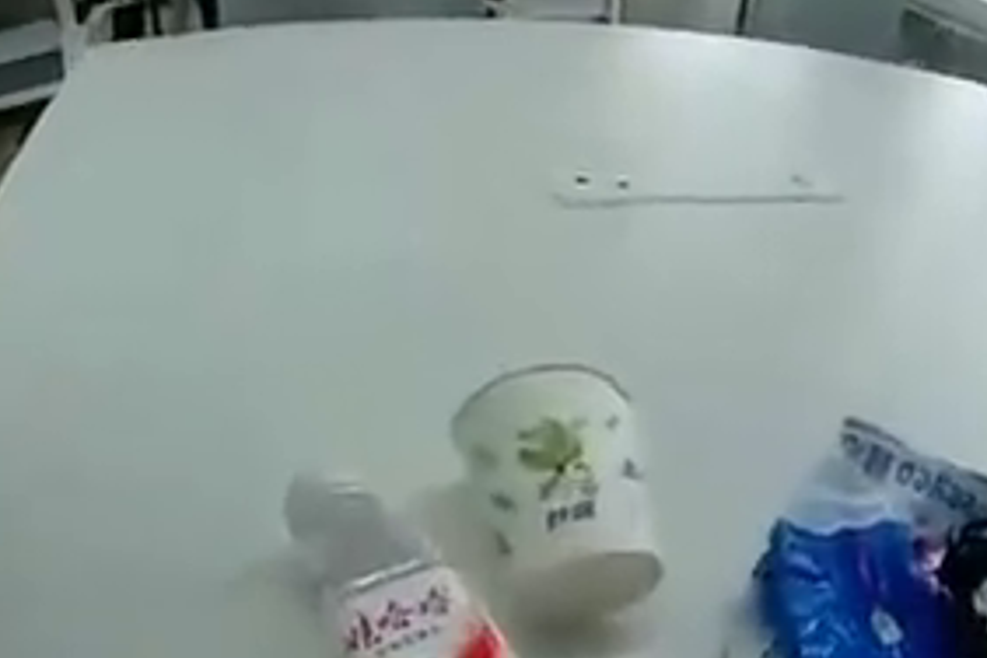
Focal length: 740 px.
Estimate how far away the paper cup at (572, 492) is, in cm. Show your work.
Real span ≈ 6.6 cm
Opposite edges: (470, 513), (645, 478)
Apparent span = √((645 − 470)² + (513 − 478)²) = 178 px
Distance = focal length × real span / apparent span = 740 × 6.6 / 178 = 27.4 cm
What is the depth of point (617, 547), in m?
0.23
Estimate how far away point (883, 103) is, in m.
0.97
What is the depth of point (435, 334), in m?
0.40
